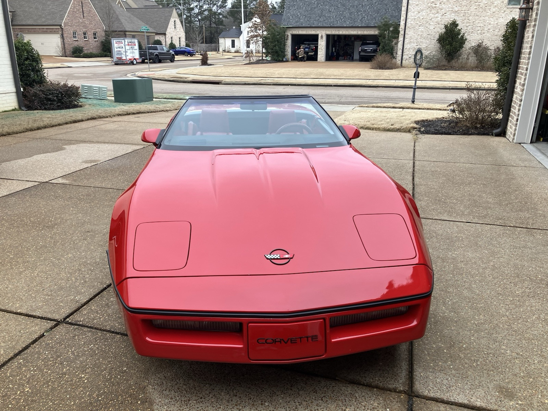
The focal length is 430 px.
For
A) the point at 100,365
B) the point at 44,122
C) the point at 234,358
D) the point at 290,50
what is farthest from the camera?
the point at 290,50

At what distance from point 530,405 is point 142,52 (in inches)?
1984

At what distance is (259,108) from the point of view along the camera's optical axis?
3.83 meters

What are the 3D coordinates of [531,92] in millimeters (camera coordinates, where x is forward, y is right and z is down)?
(7680, 4633, -2040)

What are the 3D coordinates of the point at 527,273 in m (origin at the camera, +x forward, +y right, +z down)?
(3.36, 2.00, 0.54)

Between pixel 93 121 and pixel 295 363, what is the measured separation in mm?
10423

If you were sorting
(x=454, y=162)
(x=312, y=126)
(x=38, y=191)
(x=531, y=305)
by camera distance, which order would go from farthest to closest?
(x=454, y=162) → (x=38, y=191) → (x=312, y=126) → (x=531, y=305)

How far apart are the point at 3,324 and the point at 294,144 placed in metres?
2.35

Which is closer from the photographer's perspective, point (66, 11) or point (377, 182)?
point (377, 182)

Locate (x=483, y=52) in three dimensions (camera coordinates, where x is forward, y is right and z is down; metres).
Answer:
(31.38, 15.45, -11.26)

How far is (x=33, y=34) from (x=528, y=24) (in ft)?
183

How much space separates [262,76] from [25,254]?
24.0 metres

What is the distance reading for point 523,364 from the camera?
2.37 metres

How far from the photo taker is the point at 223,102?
388cm

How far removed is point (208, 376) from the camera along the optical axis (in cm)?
232

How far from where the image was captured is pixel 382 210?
2.44 metres

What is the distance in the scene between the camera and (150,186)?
2.69m

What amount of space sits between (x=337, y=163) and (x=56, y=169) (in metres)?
4.99

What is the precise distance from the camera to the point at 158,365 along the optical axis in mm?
2395

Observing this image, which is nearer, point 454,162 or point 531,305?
point 531,305

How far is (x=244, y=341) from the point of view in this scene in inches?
75.5

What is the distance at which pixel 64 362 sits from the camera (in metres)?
2.39
